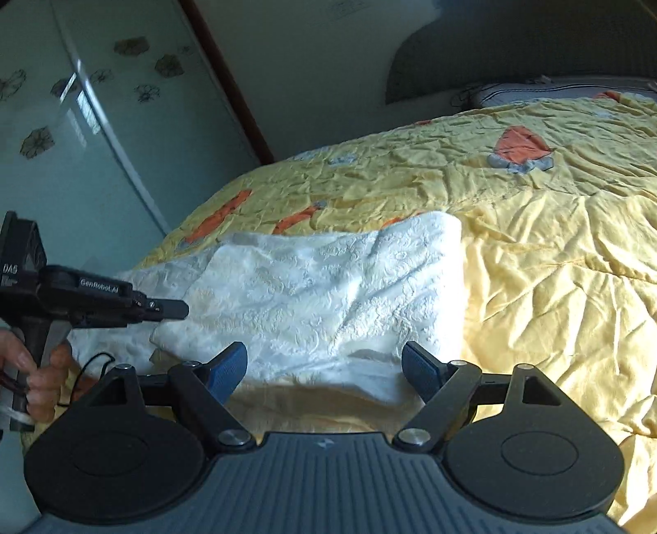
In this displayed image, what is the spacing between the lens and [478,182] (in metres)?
0.323

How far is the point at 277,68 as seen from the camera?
4.255 feet

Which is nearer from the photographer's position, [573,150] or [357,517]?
[357,517]

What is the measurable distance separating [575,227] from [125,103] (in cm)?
137.4

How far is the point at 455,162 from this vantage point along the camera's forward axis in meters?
0.378

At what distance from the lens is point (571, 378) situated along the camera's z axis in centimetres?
12.0

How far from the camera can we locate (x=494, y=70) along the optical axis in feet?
3.169

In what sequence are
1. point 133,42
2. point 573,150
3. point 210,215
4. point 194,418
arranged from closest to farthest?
point 194,418
point 573,150
point 210,215
point 133,42

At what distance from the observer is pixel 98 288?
0.601 ft

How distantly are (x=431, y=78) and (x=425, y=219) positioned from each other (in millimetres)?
1249

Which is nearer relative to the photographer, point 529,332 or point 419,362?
point 419,362

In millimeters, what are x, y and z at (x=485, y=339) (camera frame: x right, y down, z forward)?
(101, 41, 172)

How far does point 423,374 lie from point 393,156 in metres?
0.466

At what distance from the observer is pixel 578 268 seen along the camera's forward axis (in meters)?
0.172

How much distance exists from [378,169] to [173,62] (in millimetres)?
1335

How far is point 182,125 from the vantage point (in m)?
1.160

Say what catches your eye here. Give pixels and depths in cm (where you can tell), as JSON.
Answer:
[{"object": "pants", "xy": [312, 296]}, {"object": "pillow", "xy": [554, 93], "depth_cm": 65.6}, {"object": "bedspread", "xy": [554, 255], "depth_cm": 19.3}, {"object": "mirrored wardrobe", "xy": [82, 144], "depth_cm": 73.1}]

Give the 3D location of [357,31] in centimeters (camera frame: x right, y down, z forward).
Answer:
(14.8, -110.2, 107.4)
